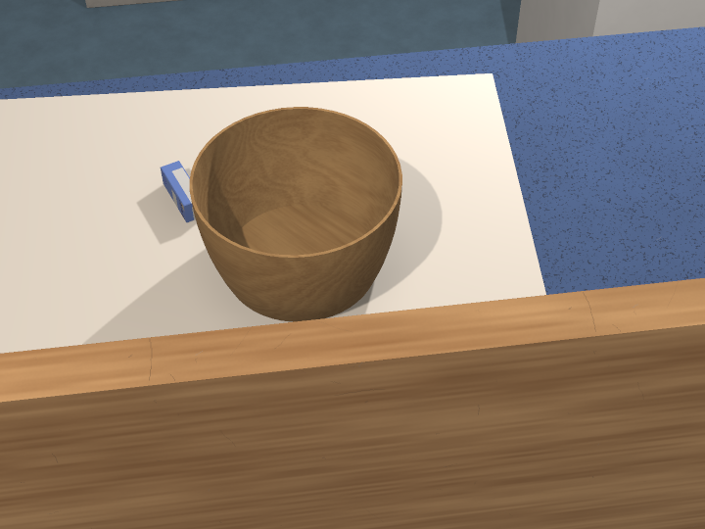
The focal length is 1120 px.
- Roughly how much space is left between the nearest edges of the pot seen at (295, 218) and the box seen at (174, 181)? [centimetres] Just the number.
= 3.3
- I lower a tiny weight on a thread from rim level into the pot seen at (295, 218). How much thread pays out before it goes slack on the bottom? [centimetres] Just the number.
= 11.6
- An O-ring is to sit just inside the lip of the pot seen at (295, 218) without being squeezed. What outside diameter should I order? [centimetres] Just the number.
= 19.3
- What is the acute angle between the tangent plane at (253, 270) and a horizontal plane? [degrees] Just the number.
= 86
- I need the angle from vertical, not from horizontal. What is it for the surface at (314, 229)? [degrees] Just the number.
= 90
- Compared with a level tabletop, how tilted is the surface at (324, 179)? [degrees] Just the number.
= 75
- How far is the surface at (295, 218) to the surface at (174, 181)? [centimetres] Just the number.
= 13.3
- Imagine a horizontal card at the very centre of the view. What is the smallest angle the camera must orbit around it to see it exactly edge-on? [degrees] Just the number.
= 49
